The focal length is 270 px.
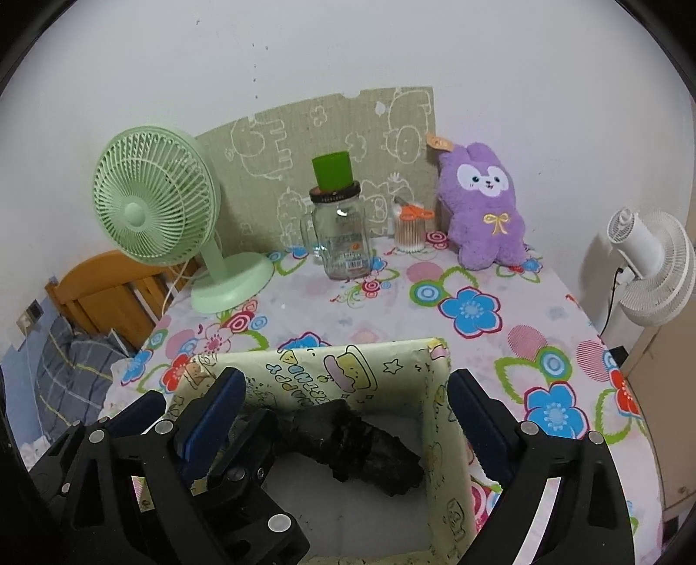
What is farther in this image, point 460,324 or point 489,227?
point 489,227

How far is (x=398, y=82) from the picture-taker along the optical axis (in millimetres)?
335

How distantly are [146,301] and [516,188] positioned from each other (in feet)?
3.19

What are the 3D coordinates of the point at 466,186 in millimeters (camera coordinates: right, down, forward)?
(185, -170, 356)

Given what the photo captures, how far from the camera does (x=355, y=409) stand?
211 mm

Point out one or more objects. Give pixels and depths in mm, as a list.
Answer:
- cotton swab holder [410,231]: 423 mm
- purple plush bunny [482,209]: 346 mm
- green fan [161,209]: 259 mm

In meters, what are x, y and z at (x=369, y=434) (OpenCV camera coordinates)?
(0.017, 0.101, 0.179)

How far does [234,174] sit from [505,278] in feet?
1.67

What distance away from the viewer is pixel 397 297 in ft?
1.19

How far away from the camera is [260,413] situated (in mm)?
115

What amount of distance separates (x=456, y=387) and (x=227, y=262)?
496mm

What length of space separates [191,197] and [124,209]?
0.332 feet

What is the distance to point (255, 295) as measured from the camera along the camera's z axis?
431 mm

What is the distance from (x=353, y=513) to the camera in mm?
158

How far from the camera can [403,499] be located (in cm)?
16.0

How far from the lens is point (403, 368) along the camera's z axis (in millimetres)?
181

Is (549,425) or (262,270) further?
(262,270)
